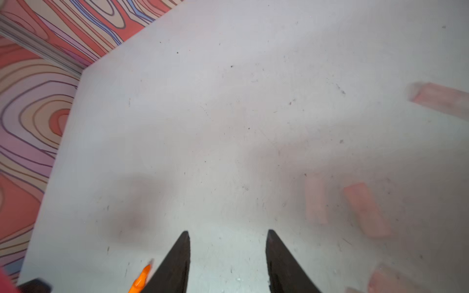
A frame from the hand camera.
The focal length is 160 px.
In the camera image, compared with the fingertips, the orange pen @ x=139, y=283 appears lower.
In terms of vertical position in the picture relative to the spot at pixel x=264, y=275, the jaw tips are further up.
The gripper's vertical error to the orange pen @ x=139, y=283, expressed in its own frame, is 6 inches down.
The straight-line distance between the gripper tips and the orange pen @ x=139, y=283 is 8 inches.
